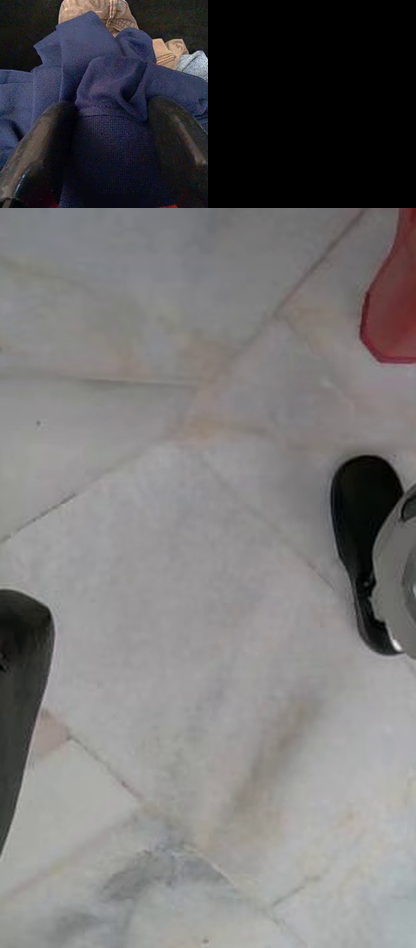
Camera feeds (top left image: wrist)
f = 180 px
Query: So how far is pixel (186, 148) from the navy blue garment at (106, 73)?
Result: 5.6 cm.
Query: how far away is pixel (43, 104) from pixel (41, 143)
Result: 5.2 cm.
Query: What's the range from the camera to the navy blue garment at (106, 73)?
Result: 9.9 cm.
